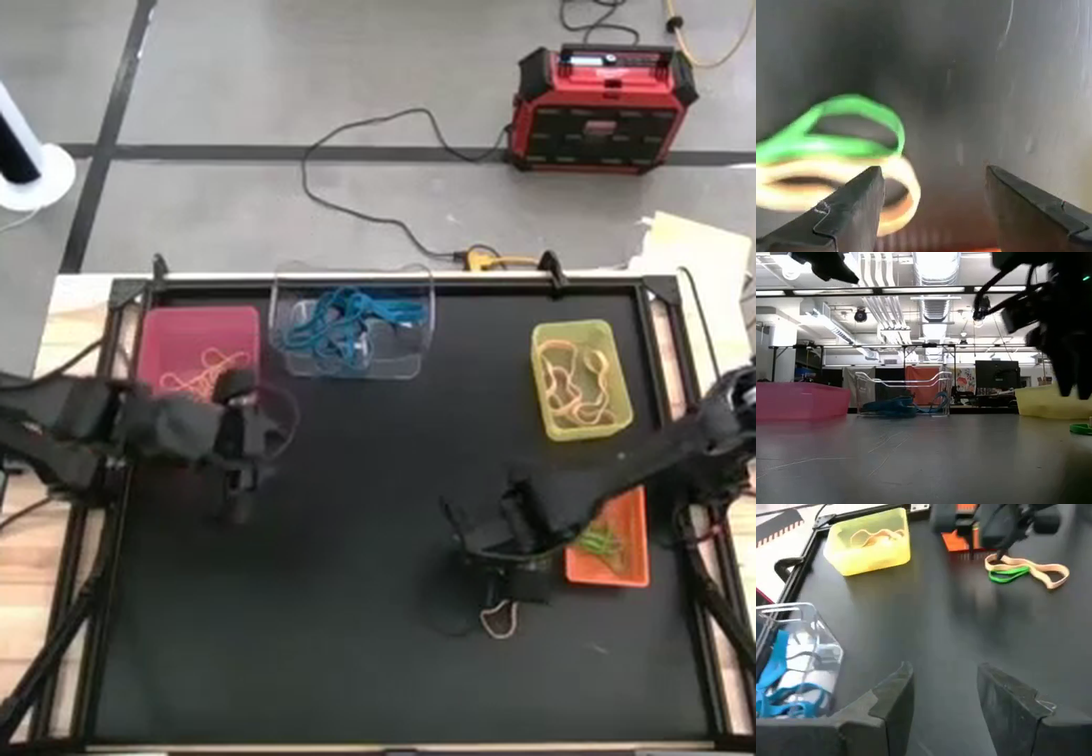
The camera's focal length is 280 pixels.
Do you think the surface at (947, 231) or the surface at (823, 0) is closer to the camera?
The surface at (823, 0).
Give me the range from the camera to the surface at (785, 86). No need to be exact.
13 centimetres.
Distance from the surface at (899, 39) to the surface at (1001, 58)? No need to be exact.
5 centimetres.
